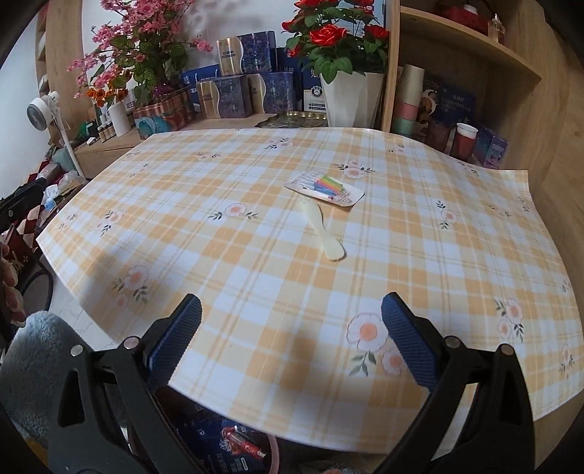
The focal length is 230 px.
> how about the spot at x=112, y=154, is it farther than 40 centimetres from the camera
yes
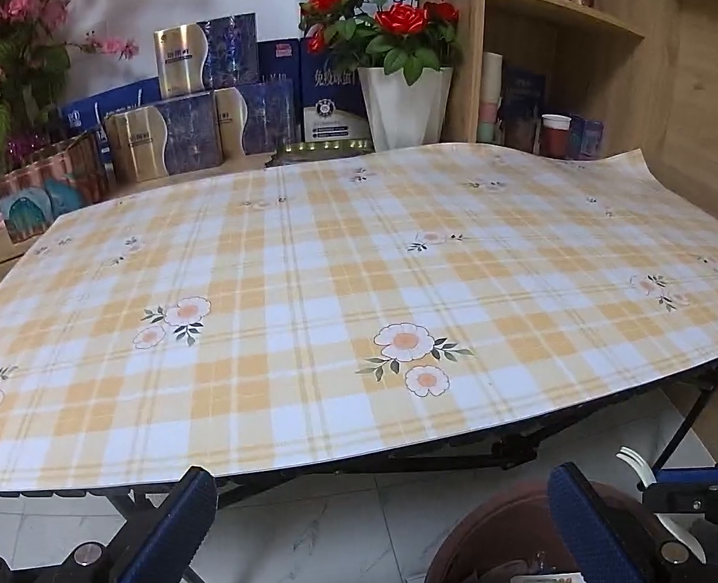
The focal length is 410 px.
> how about the spot at x=470, y=527, is it farther than 60 centimetres from the camera
no
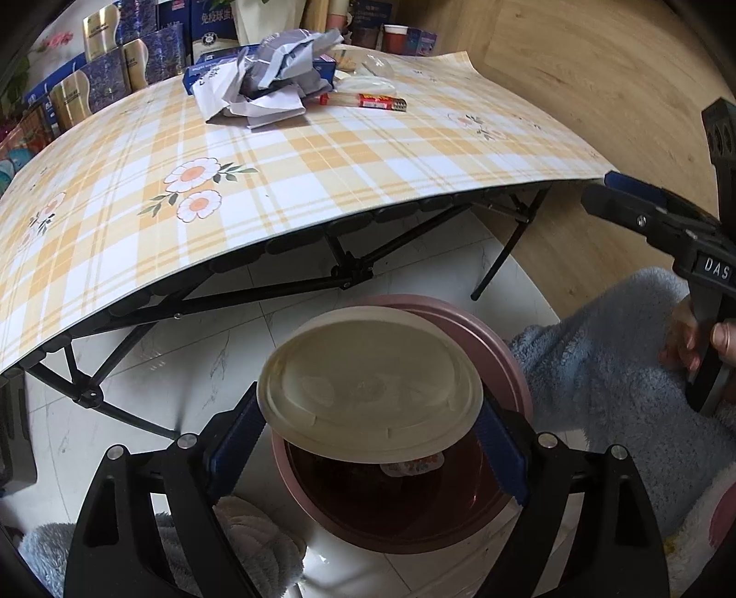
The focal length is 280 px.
> how about the spot at x=245, y=155, is it farther than 7 centimetres from the camera
yes
